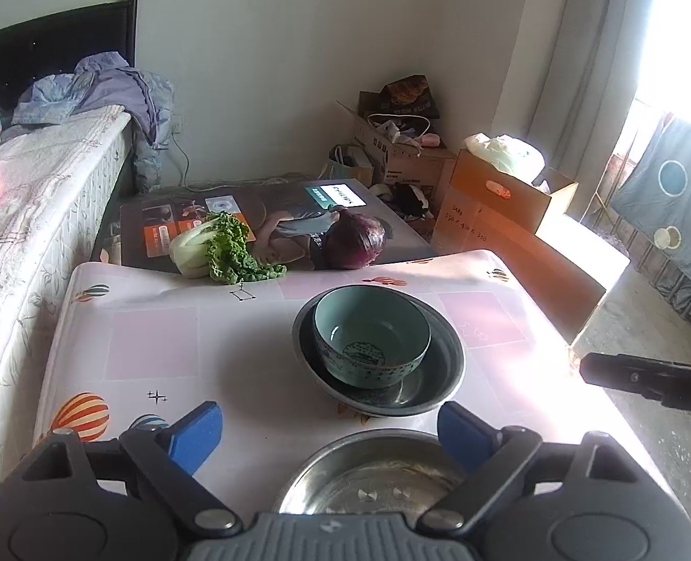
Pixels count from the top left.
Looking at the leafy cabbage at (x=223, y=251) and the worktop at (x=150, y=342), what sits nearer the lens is the worktop.
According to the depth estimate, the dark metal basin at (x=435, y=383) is 0.346 m from the camera.
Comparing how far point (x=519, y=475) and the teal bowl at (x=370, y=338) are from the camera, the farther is the teal bowl at (x=370, y=338).
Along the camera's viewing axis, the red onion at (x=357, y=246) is 0.577 m out.
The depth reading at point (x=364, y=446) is 0.284 m.
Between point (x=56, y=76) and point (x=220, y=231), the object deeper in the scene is point (x=56, y=76).
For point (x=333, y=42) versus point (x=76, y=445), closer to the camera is point (x=76, y=445).
